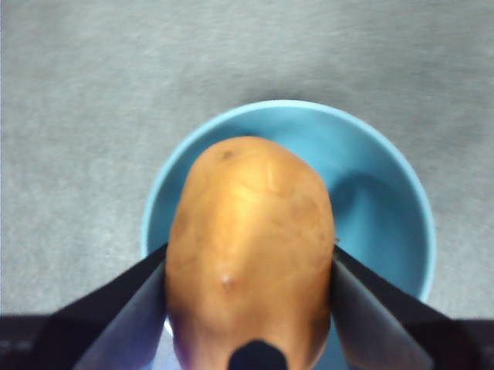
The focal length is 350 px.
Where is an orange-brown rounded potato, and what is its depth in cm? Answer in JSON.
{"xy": [249, 254], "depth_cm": 8.3}
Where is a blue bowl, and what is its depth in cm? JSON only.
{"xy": [381, 208], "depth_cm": 16.8}
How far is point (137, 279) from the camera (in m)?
0.097
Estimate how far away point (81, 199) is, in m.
0.203
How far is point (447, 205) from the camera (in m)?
0.198
